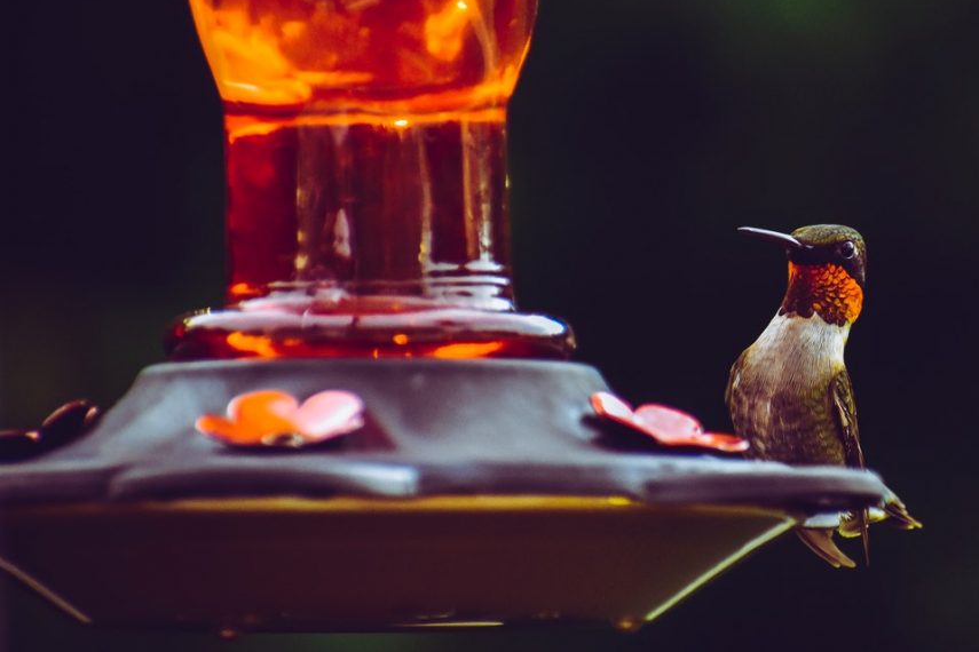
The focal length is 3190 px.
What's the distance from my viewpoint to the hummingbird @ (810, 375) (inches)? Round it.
26
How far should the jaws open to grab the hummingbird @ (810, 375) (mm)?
25
